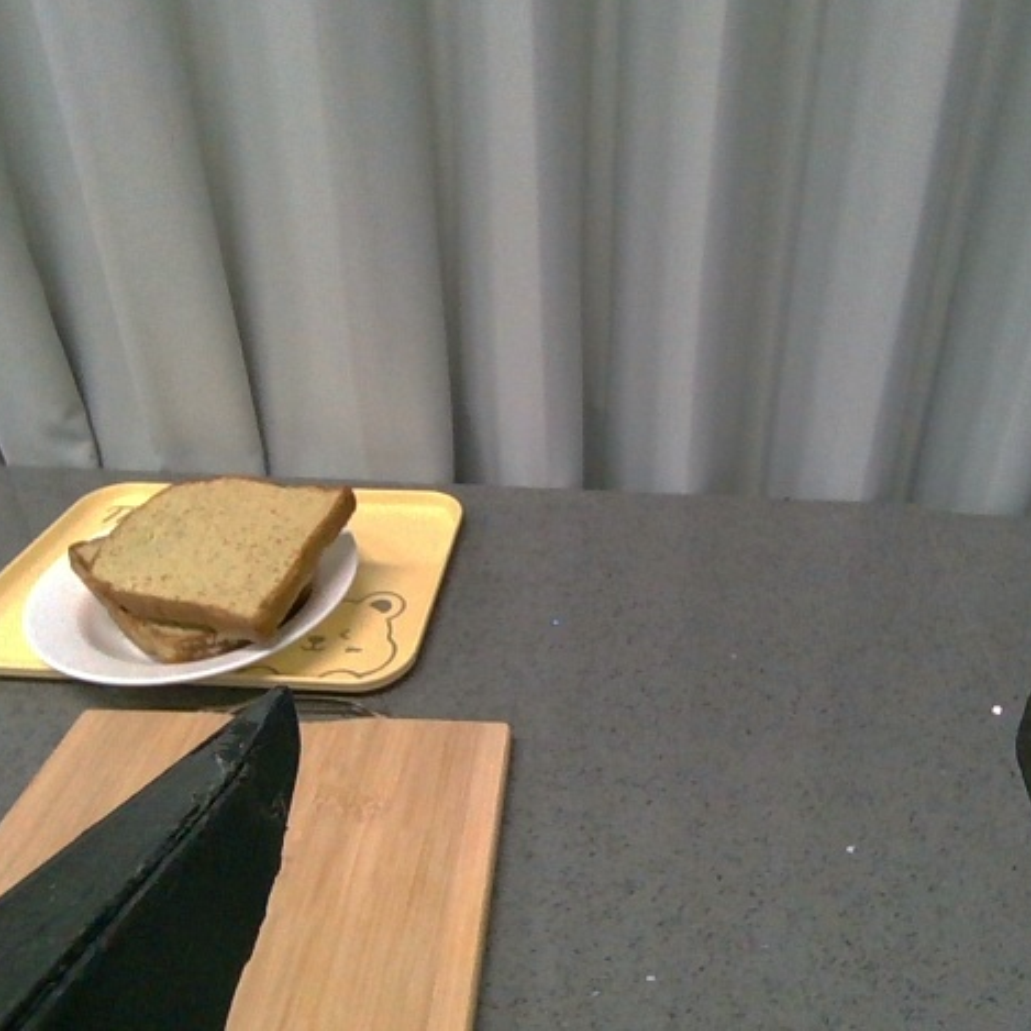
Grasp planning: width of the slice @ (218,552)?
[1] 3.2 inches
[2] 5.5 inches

[2] 5.5 inches

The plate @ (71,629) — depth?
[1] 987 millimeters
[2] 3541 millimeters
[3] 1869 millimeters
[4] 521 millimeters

[4] 521 millimeters

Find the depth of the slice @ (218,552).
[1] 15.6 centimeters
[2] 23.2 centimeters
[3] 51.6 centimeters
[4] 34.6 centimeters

[3] 51.6 centimeters

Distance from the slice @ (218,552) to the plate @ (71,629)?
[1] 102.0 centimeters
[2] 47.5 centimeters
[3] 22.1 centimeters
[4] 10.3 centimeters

[4] 10.3 centimeters

